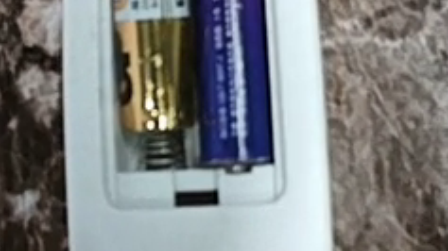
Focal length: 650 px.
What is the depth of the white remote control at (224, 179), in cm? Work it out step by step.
True size ≈ 3.5 cm
Opposite edges: (67, 188), (328, 174)
Size in pixels = √((328 − 67)² + (188 − 174)²) = 261 px
Distance from the camera = focal length × true size ÷ size in pixels = 650 × 3.5 ÷ 261 = 8.7 cm
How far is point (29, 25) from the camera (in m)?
0.114
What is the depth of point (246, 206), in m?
0.083
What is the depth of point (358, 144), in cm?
10.1
